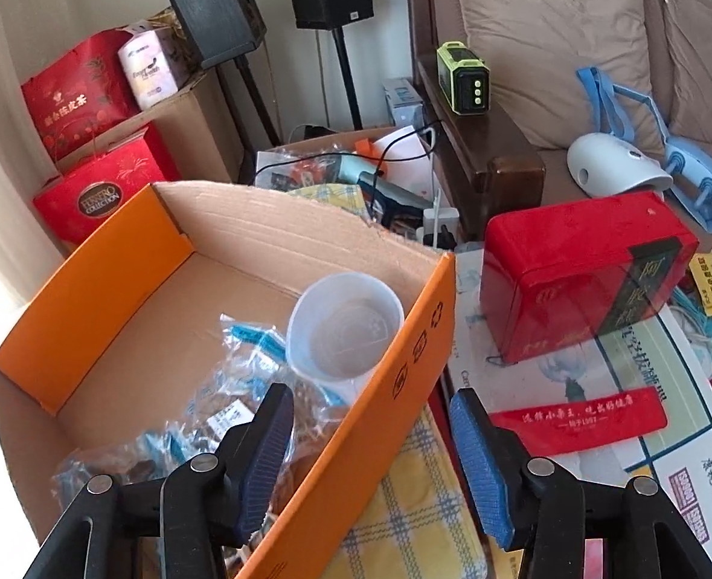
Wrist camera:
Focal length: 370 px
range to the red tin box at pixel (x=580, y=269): 9.2 inches
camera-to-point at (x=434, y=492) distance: 7.3 inches
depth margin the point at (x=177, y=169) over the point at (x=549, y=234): 17.8 inches
